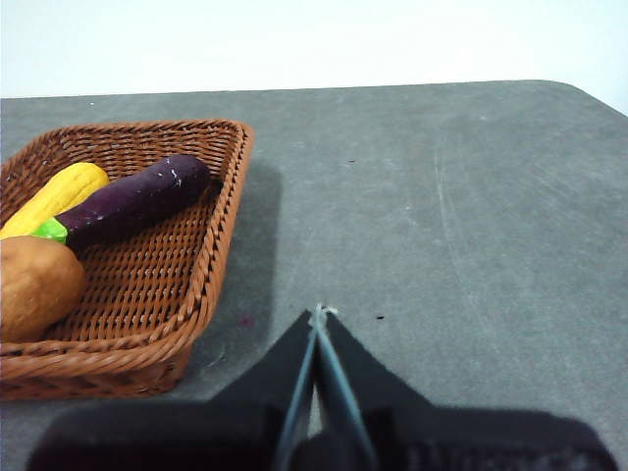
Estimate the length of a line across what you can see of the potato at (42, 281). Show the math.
Physical size ≈ 5.4 cm
Edge pixels: (42, 238), (42, 334)
Size in pixels = 334 - 238 = 96 px
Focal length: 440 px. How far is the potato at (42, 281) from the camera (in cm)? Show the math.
Depth = focal length × physical size / size in pixels = 440 × 5.4 / 96 = 24.8 cm
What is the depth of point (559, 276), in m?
0.324
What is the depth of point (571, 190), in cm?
42.7
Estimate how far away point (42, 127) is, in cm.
59.2
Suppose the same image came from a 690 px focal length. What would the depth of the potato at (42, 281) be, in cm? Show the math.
Depth = focal length × physical size / size in pixels = 690 × 5.4 / 96 = 38.8 cm
